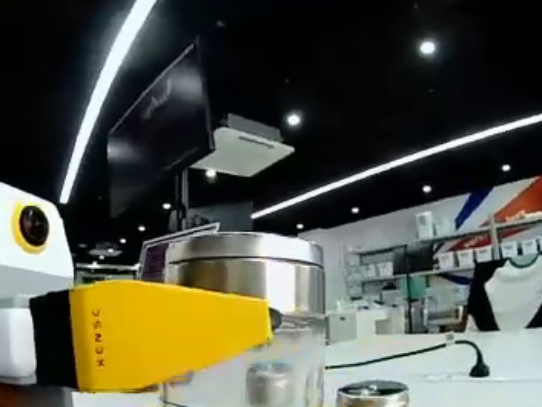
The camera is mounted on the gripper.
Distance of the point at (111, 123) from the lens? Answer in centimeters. 326.8 cm
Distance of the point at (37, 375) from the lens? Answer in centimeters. 6.2 cm
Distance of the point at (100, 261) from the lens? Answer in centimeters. 536.6 cm
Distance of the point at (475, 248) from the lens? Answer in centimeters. 429.4 cm
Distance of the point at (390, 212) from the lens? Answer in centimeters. 549.8 cm
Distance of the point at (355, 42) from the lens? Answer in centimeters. 251.8 cm
